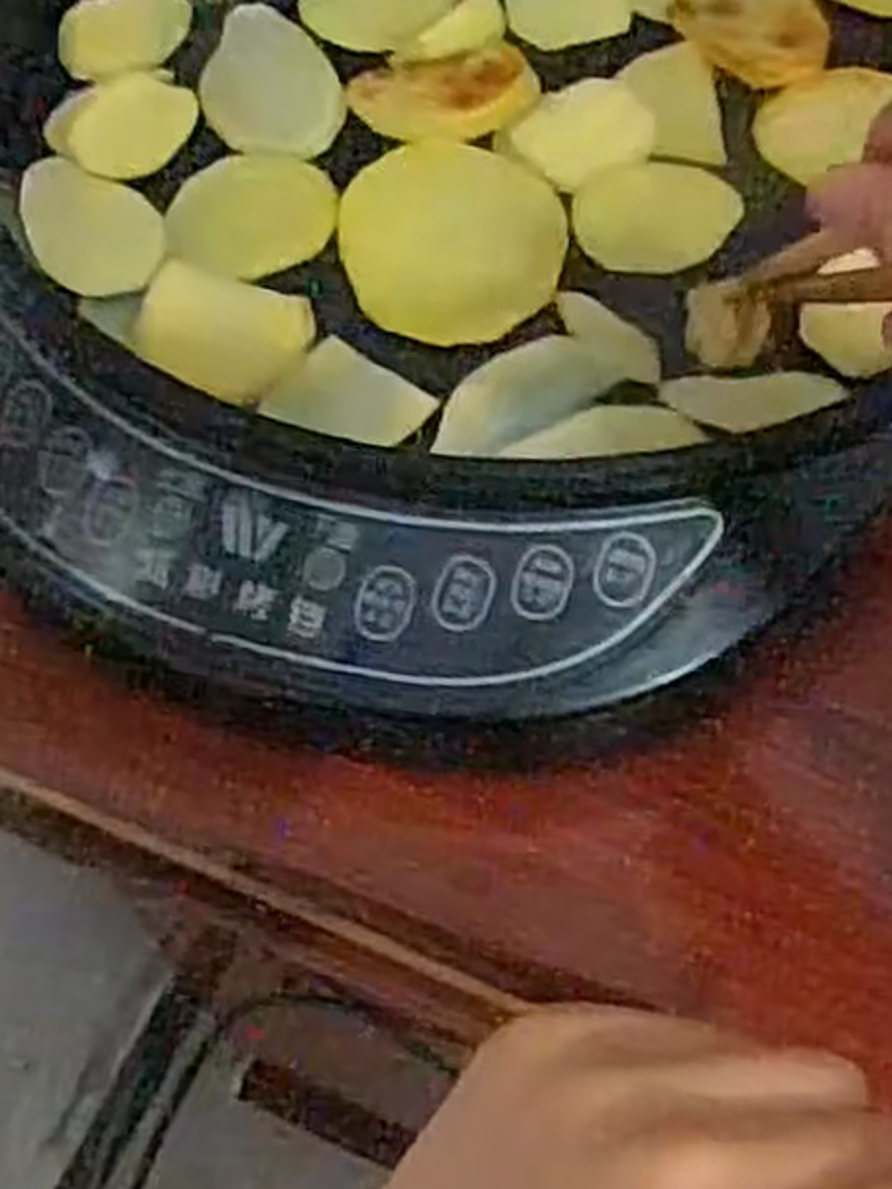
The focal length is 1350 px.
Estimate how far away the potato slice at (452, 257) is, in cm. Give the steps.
Edge pixels: (335, 241), (568, 241)
Physical size ≈ 6.4 cm
Size in pixels = 568 - 335 = 233 px
Distance = focal length × physical size / size in pixels = 1350 × 6.4 / 233 = 37.1 cm
